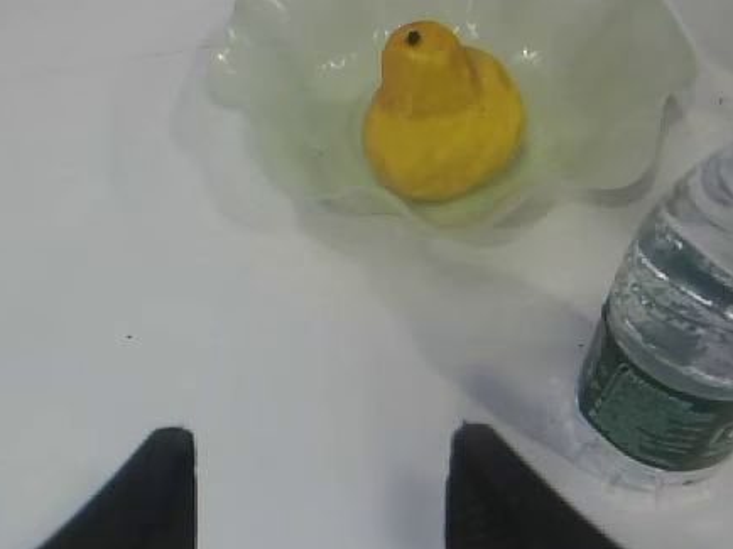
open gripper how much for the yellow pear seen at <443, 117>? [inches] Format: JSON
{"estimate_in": 2.6}
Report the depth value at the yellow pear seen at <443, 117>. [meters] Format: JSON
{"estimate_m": 0.357}
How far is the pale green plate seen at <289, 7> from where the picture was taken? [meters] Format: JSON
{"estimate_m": 0.436}
